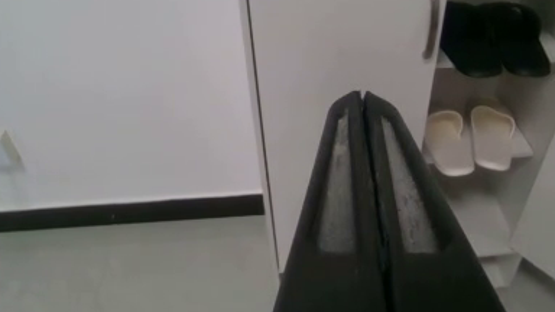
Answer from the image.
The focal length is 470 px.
The surface at (143, 205) is how far from the camera? Measure in feet. Reply in plain English. -> Estimated at 4.3 feet.
How far from the camera would you say the surface at (52, 165) is? Measure in feet. Reply in plain English. -> That's 4.0 feet.
Kindly provide the distance between the surface at (233, 217) and the surface at (237, 305). Measure in feet. Reply in plain English. -> I'd say 0.9 feet.
